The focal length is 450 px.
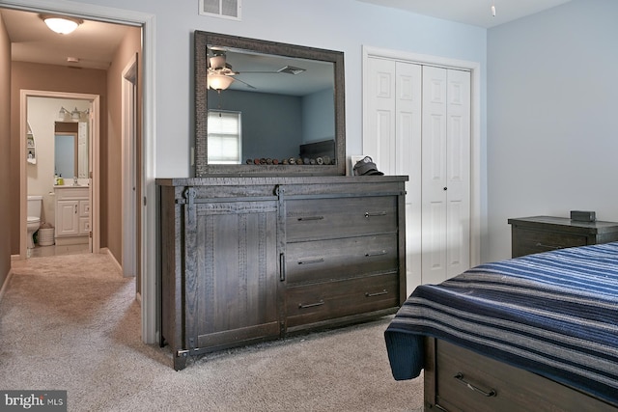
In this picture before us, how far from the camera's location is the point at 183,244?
2.58 meters

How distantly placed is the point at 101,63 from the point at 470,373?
5.91 metres

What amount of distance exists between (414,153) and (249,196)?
187cm

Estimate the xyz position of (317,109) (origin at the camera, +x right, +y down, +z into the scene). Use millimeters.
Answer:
(63, -742, 3469)

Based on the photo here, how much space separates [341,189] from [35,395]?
6.85ft

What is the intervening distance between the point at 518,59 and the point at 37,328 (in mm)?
4566

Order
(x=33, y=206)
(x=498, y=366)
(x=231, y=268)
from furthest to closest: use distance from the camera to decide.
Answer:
(x=33, y=206) → (x=231, y=268) → (x=498, y=366)

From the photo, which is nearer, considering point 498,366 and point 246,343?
point 498,366

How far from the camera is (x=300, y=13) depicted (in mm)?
3383

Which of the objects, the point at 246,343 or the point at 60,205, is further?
the point at 60,205

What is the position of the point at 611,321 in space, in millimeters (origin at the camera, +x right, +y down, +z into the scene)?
(854, 327, 1272)

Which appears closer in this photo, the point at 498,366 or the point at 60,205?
the point at 498,366

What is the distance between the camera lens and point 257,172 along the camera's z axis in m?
3.18

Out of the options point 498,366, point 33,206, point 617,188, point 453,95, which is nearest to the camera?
point 498,366

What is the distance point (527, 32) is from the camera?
4020mm

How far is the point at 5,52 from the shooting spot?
4418mm

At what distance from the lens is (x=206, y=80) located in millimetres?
3025

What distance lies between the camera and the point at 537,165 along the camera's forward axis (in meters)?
4.00

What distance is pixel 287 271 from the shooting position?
290 cm

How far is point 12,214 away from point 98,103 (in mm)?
1872

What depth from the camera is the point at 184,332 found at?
2.58m

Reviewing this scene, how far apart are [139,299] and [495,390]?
3245mm

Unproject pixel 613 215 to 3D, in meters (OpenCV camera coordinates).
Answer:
(2.34, 0.07, 3.46)
